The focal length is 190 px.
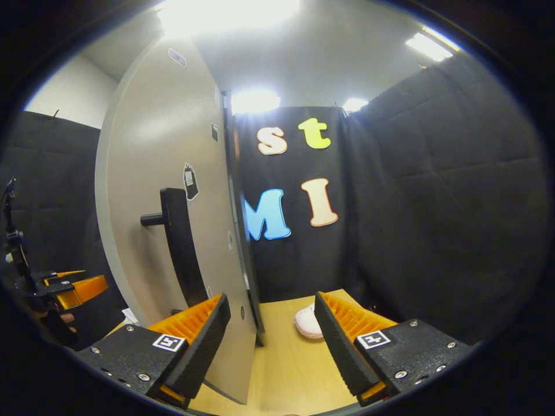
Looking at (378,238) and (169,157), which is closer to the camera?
(169,157)

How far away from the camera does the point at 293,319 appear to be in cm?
59.6

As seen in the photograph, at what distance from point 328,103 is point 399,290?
1.567 meters

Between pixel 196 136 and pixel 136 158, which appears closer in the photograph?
pixel 136 158

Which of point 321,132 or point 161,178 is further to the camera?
point 321,132

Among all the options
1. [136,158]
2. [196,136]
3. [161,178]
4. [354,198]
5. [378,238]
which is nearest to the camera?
[136,158]

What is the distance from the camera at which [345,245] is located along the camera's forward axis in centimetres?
95.8

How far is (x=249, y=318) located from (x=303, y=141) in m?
1.093

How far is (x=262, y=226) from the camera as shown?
94.8 cm

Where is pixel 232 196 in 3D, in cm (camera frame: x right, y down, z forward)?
(-10.0, -2.9, 39.9)

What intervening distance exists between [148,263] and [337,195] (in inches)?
39.92

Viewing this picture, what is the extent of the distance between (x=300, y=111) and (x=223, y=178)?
1119 millimetres

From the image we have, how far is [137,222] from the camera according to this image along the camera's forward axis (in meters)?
0.113

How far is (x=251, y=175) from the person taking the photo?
1.010 metres

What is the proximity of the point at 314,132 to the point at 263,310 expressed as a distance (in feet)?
3.912

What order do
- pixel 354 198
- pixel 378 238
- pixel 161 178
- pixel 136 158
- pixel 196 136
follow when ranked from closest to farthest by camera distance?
pixel 136 158, pixel 161 178, pixel 196 136, pixel 378 238, pixel 354 198

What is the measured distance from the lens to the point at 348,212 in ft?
3.266

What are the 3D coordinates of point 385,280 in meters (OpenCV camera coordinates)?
(0.546, 0.406, 0.749)

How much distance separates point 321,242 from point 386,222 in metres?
0.365

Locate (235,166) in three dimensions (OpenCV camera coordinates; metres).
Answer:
(-0.093, -0.105, 0.396)

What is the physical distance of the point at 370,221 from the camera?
2.922 feet

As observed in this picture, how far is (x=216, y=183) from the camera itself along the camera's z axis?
0.319 m

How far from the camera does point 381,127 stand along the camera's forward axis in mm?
798
